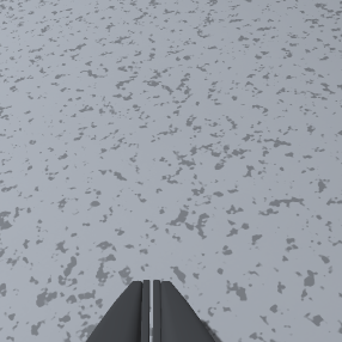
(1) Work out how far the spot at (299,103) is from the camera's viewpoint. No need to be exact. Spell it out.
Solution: Eighteen centimetres
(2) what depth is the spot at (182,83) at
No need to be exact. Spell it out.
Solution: Nineteen centimetres
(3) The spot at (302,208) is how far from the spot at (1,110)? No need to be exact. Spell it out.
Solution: Twelve centimetres
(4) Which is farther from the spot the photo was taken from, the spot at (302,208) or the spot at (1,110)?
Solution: The spot at (1,110)
